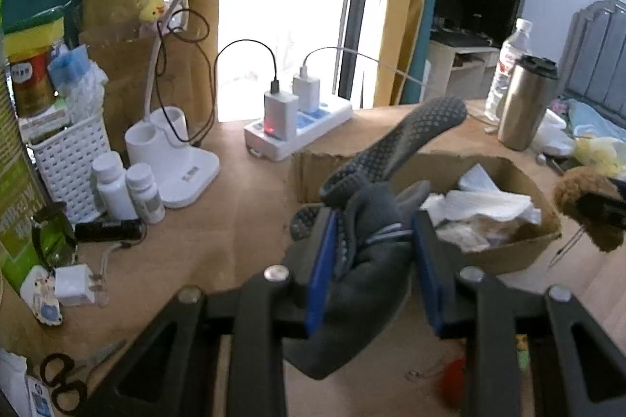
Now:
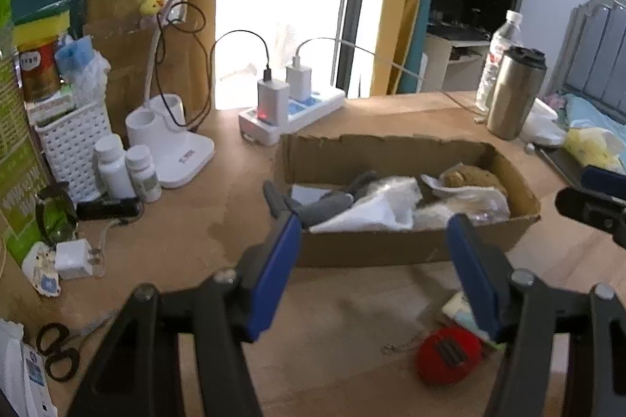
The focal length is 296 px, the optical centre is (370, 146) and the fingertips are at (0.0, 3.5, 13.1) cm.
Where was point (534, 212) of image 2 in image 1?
[555, 229]
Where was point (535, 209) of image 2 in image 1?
[556, 226]
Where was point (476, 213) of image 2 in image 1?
[498, 232]
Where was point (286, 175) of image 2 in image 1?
[299, 195]
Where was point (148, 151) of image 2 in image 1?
[150, 170]
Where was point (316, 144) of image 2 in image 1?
[330, 162]
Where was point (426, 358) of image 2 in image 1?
[451, 382]
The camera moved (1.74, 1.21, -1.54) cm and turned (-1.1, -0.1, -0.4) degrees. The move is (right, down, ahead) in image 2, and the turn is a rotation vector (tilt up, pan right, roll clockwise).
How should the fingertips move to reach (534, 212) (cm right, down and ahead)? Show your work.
Match in image 1: (555, 229)
Lens distortion: too large to triangulate
Estimated depth ≈ 26.9 cm
Right of the camera ≈ 17.0 cm
Down from the camera ≈ 6.9 cm
Offset = (right, down, depth) - fingertips = (17.0, 6.9, 26.9) - (0.0, 3.5, 13.1) = (17.0, 3.4, 13.8) cm
Between the fingers? no
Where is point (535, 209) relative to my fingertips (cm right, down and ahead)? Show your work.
Match in image 1: (556, 226)
Lens distortion: too large to triangulate
Estimated depth ≈ 26.7 cm
Right of the camera ≈ 17.1 cm
Down from the camera ≈ 6.6 cm
Offset = (right, down, depth) - fingertips = (17.1, 6.6, 26.7) - (0.0, 3.5, 13.1) = (17.1, 3.1, 13.6) cm
Between the fingers? no
